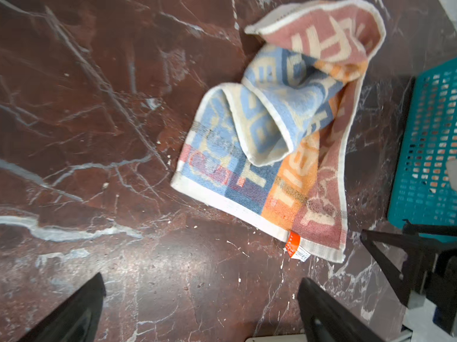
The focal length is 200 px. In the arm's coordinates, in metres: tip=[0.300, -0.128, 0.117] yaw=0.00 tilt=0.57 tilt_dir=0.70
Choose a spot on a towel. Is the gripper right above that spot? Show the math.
Towel: pixel (261, 164)
Spot straight below the gripper: (147, 221)
Gap right in the image: about 0.123 m
Gap up in the image: about 0.049 m
Image right, in the arm's axes = (cos(yaw), sin(yaw)) = (cos(0.00), sin(0.00)) = (1.000, 0.000)
Image up, in the arm's axes = (-sin(yaw), cos(yaw)) = (0.000, 1.000)
Move = gap right * image right + gap up * image up = 0.123 * (1.000, 0.000) + 0.049 * (0.000, 1.000) = (0.123, 0.049) m
New position = tip + move = (0.300, -0.128) + (0.123, 0.049) = (0.423, -0.079) m
Length of the move = sqrt(0.123^2 + 0.049^2) = 0.132 m
Lined up (within 0.02 m)? 0.132 >= 0.02, so no
